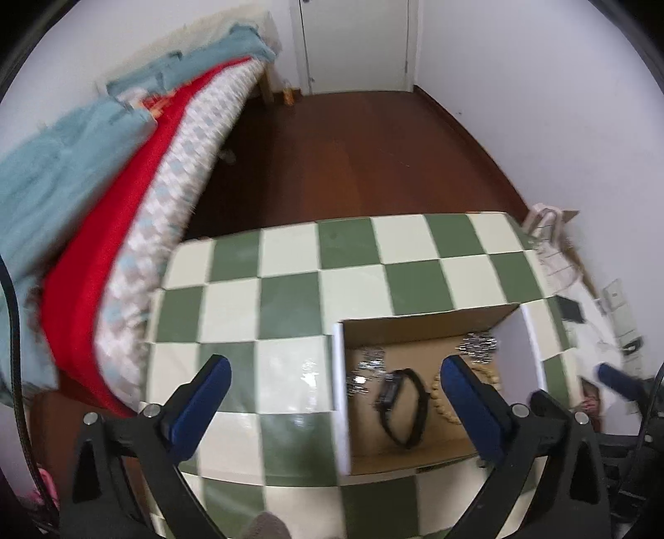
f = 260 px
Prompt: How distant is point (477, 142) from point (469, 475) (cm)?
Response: 152.6 cm

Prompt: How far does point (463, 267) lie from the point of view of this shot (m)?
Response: 0.301 m

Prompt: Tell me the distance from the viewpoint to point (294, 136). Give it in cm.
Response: 131.4 cm

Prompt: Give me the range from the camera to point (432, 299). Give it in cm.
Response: 28.2 cm

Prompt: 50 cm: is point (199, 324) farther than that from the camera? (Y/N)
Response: N

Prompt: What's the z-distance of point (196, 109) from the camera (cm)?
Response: 61.3 cm

